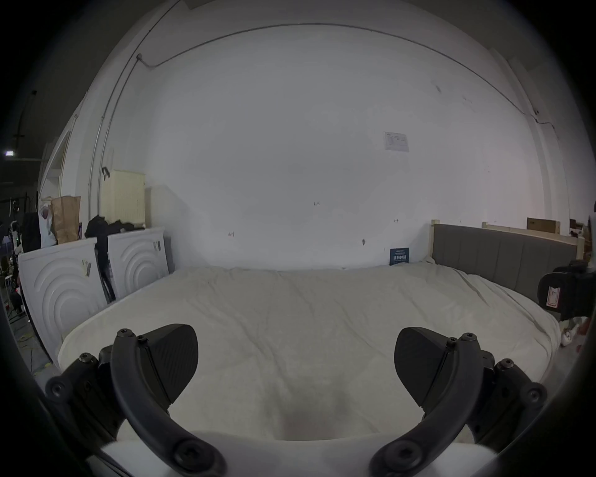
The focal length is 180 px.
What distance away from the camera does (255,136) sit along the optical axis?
1168 millimetres

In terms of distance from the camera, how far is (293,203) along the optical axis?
4.015ft

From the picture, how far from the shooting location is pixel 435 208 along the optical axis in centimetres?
116.8

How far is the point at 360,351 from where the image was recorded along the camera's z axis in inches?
15.79

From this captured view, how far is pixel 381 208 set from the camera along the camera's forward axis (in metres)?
1.20

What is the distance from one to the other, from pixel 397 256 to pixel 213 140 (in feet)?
5.66

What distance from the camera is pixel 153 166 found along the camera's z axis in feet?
4.04

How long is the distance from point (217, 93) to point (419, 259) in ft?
7.40

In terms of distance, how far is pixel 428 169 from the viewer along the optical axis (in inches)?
44.52

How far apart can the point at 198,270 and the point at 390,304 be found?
1.19m

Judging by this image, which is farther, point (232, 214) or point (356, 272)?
point (232, 214)

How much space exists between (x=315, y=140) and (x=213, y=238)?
1.07 meters

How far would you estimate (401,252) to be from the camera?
1.22 m

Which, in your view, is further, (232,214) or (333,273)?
(232,214)

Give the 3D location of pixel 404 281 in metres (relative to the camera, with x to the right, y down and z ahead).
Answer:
(0.580, 0.228, 0.836)

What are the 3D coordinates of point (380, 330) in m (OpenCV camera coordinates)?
(0.264, 0.291, 0.479)

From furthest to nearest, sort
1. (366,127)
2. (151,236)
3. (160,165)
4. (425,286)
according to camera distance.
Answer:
(160,165) > (366,127) > (151,236) > (425,286)

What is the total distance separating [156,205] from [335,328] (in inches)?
68.14

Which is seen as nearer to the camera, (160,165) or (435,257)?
(435,257)

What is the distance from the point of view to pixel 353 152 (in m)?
1.15

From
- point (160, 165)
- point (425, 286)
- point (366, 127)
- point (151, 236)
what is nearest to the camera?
point (425, 286)

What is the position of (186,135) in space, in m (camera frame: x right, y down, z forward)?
(-0.990, -0.921, 1.182)

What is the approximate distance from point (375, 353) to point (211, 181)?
143.7 centimetres
